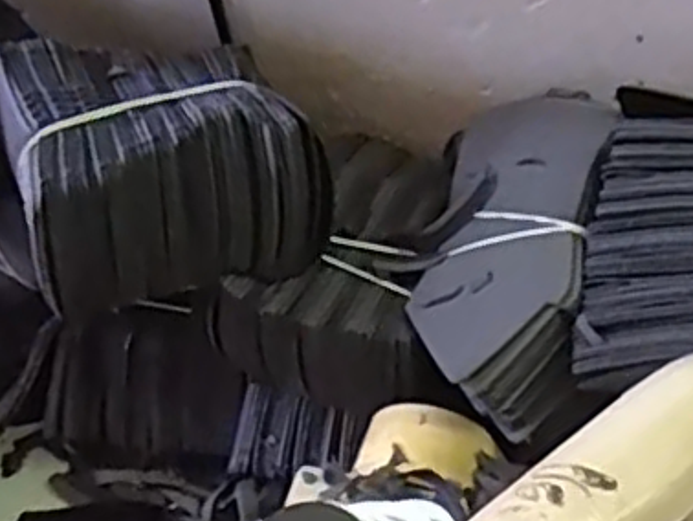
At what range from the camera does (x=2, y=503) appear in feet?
1.95

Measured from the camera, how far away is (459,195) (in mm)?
478

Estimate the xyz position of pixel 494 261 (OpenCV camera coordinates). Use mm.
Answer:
(65, 0, 450)

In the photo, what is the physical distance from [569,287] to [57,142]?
0.744 feet

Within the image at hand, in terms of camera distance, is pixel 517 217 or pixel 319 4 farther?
pixel 319 4

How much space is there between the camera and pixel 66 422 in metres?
0.58

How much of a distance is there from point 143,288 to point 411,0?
0.19 m

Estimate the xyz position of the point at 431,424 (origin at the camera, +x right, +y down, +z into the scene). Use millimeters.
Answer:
(37, 72, 444)

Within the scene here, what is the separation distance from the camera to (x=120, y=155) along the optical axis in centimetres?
45.0

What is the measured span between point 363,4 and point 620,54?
128 millimetres

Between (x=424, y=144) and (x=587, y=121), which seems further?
(x=424, y=144)

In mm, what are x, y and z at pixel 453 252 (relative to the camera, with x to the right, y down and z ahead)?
(49, -4, 469)

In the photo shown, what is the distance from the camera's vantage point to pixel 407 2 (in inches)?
20.10

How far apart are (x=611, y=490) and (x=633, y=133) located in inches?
7.60

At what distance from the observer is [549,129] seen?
470 mm

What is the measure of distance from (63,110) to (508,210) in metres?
0.20

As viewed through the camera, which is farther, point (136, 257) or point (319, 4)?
point (319, 4)

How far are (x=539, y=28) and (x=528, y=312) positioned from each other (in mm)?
146

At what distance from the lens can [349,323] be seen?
1.525ft

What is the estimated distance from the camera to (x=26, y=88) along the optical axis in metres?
0.48

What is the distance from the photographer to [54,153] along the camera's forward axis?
1.498 ft
